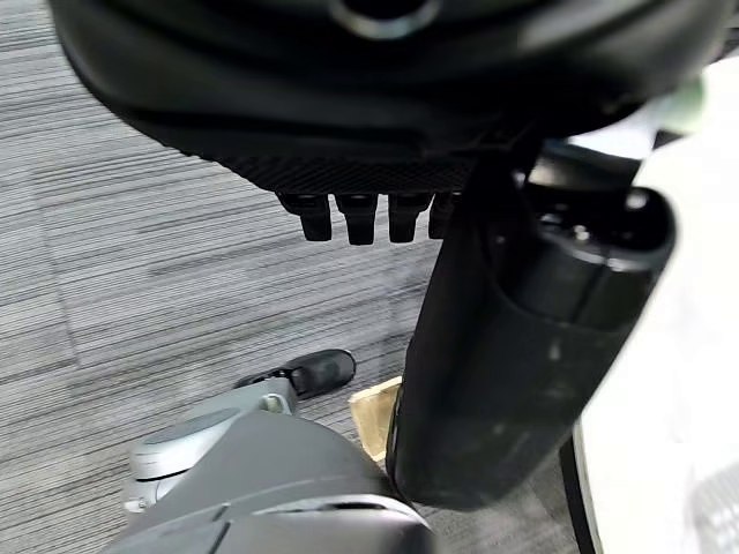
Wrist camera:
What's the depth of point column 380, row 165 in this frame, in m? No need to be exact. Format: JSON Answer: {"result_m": 0.07}
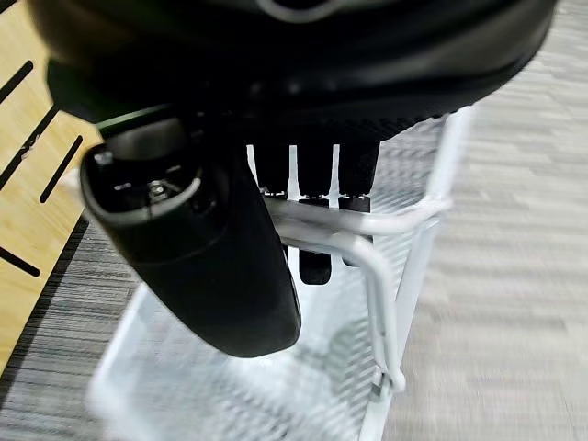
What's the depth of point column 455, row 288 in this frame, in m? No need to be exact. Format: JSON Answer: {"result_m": 0.70}
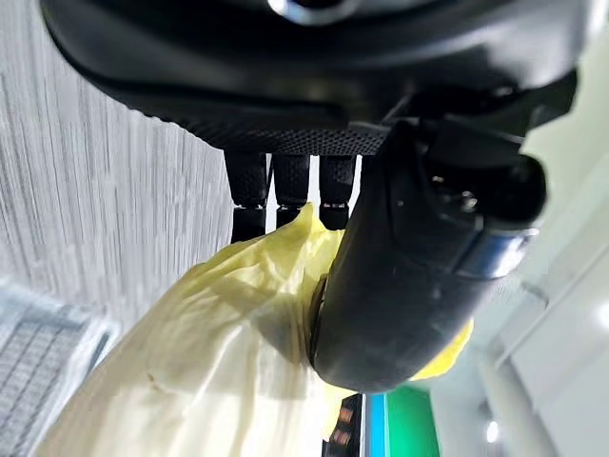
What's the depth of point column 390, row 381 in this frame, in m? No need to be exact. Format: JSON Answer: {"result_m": 0.07}
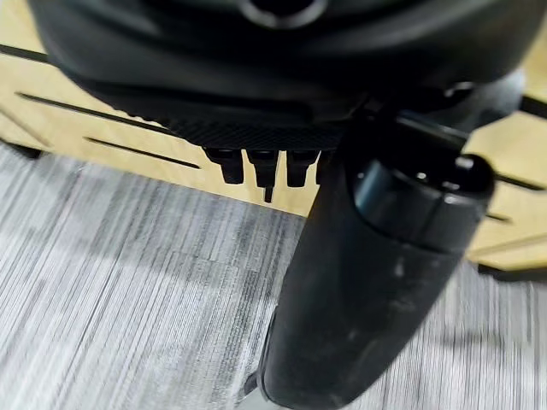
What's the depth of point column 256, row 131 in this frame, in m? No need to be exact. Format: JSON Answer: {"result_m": 0.07}
